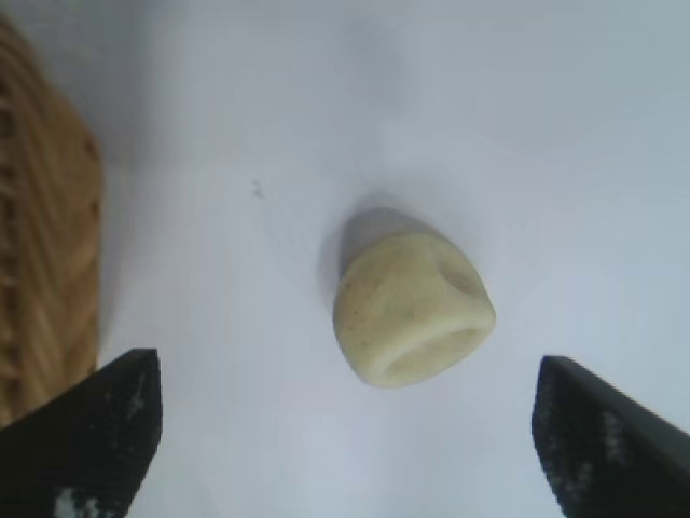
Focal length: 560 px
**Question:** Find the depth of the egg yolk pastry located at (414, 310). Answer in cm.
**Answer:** 19.9 cm

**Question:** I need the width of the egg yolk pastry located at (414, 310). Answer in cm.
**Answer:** 6.3 cm

